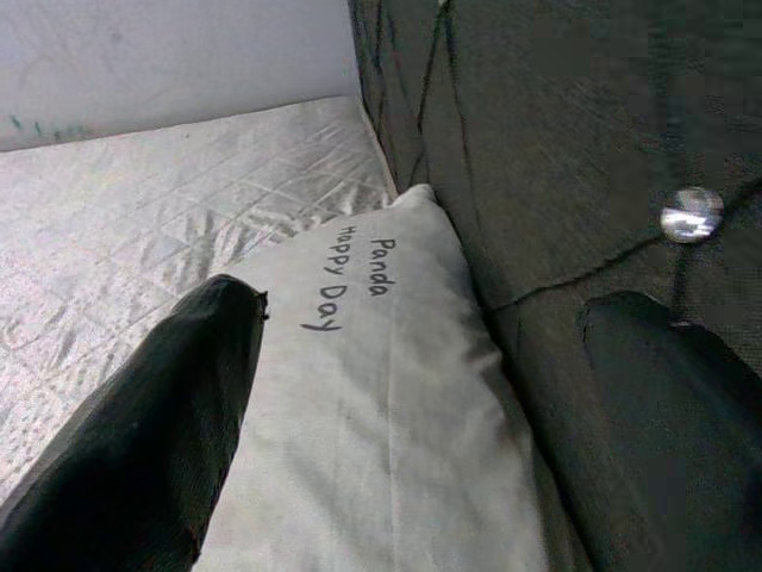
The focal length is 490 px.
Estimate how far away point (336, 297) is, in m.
0.395
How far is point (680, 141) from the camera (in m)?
0.160
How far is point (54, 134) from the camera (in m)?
1.186
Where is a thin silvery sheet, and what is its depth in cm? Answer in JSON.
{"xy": [117, 223], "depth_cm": 86.5}
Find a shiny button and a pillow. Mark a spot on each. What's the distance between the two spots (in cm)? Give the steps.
Shiny button: pixel (692, 219), depth ≈ 16.1 cm
Pillow: pixel (117, 497), depth ≈ 5.5 cm
Offset in the image plane ≈ 14.0 cm
Depth offset = 16.1 - 5.5 = 10.6 cm
Distance = √(offset in the image plane² + depth offset²) = √(14.0² + 10.6²) = 17.6 cm
